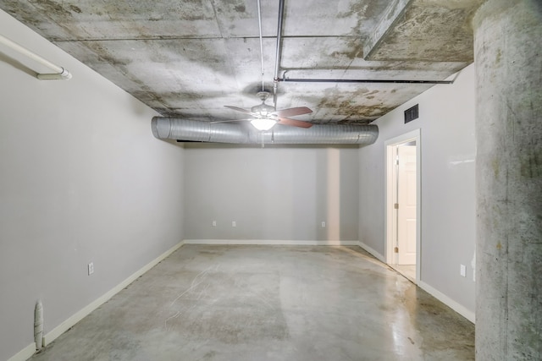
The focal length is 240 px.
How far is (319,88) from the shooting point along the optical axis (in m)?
2.91

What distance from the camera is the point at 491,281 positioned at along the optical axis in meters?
1.25

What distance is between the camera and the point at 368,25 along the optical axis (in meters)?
1.75

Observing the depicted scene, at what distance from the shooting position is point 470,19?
154 cm

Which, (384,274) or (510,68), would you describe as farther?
(384,274)

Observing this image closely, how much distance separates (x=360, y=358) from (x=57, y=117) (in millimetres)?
3205

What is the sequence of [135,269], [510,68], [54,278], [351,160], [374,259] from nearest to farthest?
[510,68] < [54,278] < [135,269] < [374,259] < [351,160]

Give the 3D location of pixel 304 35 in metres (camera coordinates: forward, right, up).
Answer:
(1.86, 0.26, 1.14)

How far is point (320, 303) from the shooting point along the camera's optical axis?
2.64 meters

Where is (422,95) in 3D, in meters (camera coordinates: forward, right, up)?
(3.02, 1.93, 1.08)

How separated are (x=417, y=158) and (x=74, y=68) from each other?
13.0 ft

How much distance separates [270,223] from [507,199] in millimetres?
4244

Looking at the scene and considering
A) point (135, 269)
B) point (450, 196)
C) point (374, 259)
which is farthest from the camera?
point (374, 259)

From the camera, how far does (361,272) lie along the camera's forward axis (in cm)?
356

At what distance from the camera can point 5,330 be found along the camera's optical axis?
164 cm

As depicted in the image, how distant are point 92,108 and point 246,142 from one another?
2419 mm

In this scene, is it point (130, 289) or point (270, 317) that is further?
point (130, 289)

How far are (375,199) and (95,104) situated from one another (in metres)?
4.36

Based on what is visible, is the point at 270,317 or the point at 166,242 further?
the point at 166,242

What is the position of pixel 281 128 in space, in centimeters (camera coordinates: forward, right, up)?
(427, 19, 95)

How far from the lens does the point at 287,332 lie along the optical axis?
2123 mm

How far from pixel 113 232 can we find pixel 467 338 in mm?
3739

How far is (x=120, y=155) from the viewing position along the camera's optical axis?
9.68ft
